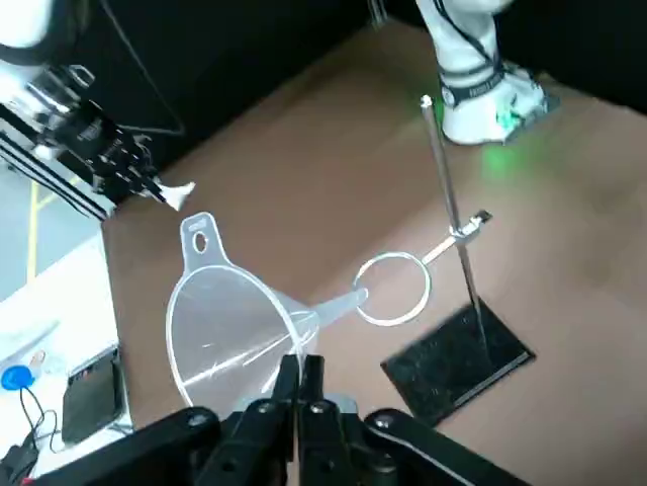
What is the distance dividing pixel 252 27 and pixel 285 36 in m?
0.114

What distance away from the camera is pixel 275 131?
1.207 metres

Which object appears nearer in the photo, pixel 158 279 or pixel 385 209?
pixel 385 209

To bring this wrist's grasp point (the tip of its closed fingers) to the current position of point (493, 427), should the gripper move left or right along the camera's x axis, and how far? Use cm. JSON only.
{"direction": "right", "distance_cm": 25.6}

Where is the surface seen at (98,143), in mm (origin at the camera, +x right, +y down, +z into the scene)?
(-334, -155, 574)

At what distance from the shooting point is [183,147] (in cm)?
133.4

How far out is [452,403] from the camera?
0.601 metres

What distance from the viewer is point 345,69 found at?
124.2cm

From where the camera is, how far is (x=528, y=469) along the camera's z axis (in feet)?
1.741

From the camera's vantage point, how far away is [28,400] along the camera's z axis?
97.5cm

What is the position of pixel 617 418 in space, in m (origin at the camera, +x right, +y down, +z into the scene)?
(0.393, 0.229, 0.524)

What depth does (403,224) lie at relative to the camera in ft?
2.728

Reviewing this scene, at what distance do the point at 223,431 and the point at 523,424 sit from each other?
0.588 metres

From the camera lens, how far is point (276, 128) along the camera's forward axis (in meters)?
1.215

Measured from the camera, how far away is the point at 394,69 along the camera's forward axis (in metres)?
1.141

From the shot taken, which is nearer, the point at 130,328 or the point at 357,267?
the point at 357,267

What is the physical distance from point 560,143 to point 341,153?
501mm

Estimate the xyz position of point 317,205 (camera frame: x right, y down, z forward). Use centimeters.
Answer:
(-1.8, -10.7, 96.4)

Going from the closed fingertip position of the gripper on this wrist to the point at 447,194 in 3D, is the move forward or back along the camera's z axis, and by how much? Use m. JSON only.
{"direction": "forward", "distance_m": 0.188}

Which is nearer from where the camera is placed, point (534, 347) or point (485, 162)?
point (534, 347)

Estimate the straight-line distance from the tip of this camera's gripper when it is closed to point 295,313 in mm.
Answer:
31

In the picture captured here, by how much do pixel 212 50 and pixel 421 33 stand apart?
2.095 ft

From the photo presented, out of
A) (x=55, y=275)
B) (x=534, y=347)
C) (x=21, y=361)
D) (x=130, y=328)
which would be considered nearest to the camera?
(x=534, y=347)

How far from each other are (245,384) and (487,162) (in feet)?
2.559

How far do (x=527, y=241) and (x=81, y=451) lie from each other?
1010mm

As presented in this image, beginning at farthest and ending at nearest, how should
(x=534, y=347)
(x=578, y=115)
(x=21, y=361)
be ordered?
1. (x=21, y=361)
2. (x=578, y=115)
3. (x=534, y=347)

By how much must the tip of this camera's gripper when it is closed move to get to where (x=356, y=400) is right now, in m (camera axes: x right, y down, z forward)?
(0.062, 0.210, 0.516)
